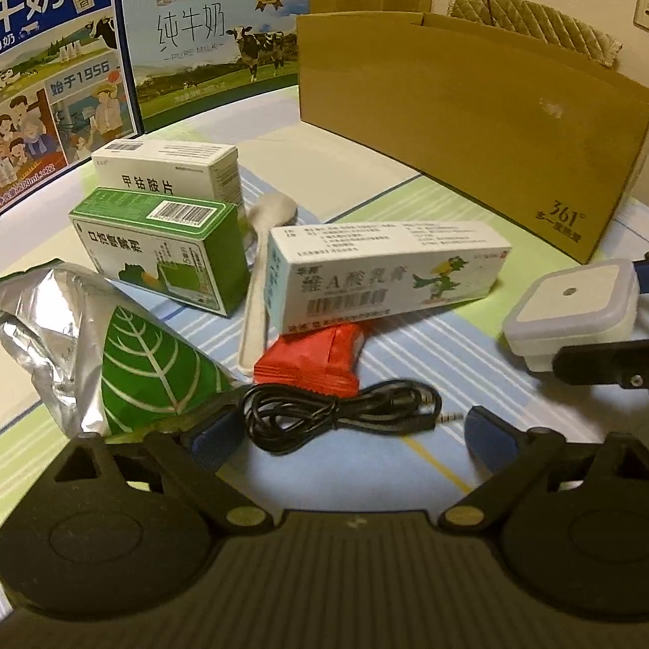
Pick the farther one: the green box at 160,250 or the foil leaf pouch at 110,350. The green box.
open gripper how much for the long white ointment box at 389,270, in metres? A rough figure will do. 0.04 metres.
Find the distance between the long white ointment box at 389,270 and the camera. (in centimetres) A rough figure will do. 16 centimetres.
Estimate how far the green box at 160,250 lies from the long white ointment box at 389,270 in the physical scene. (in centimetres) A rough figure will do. 12 centimetres.
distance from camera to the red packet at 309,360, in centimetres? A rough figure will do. 16 centimetres.
